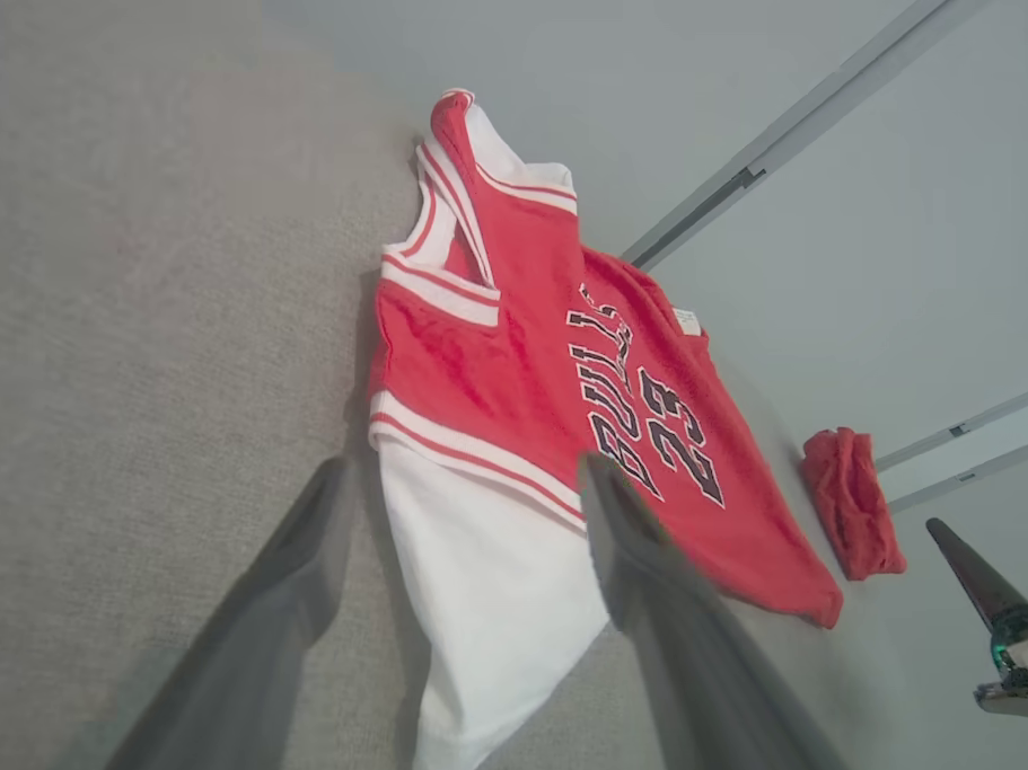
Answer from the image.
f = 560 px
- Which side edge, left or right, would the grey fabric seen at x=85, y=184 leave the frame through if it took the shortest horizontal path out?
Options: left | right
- left
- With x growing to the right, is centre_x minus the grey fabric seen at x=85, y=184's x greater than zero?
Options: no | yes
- yes
